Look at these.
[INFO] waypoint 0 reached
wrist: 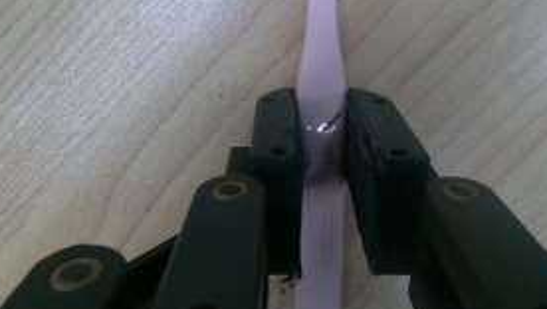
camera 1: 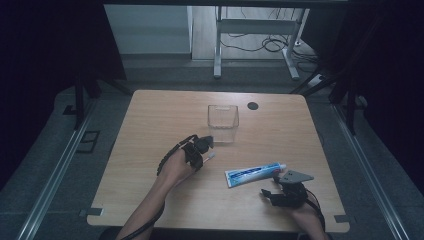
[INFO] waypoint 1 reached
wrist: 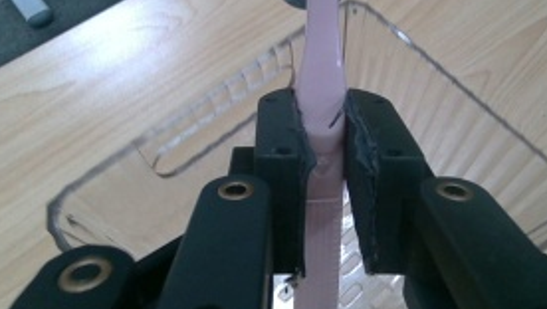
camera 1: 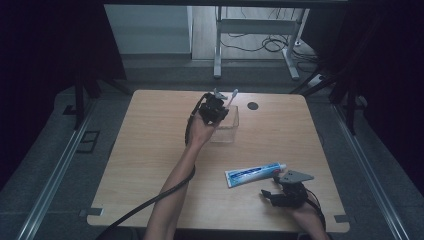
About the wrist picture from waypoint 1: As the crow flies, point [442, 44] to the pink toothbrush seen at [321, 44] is 20.6 cm.
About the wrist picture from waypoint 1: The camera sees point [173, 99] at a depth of 26.6 cm.
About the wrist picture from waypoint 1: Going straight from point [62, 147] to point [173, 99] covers 6.9 cm.
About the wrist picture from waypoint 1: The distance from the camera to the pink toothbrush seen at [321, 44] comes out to 9.5 cm.
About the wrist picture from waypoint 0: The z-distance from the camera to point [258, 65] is 10.5 cm.
